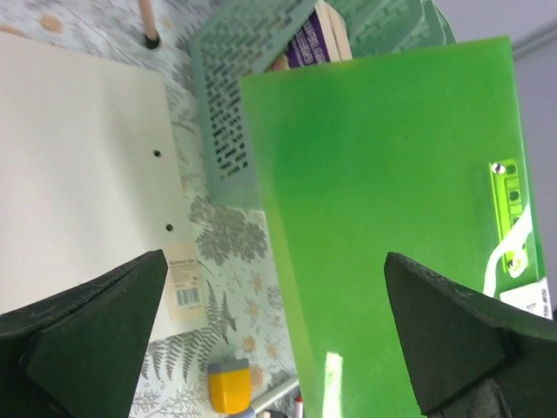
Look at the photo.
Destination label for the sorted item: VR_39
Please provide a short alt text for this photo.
Open gripper above a tabletop with stationery
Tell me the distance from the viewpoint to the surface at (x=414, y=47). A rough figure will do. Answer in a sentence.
The z-distance from the camera to the surface at (x=414, y=47) is 569 mm.
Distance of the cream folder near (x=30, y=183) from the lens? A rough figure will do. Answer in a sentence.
The cream folder near (x=30, y=183) is at a depth of 329 mm.
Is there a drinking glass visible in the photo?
No, there is no drinking glass visible in the photo.
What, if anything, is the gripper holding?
The gripper's fingers are apart and do not appear to be holding anything.
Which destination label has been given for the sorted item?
VR_39
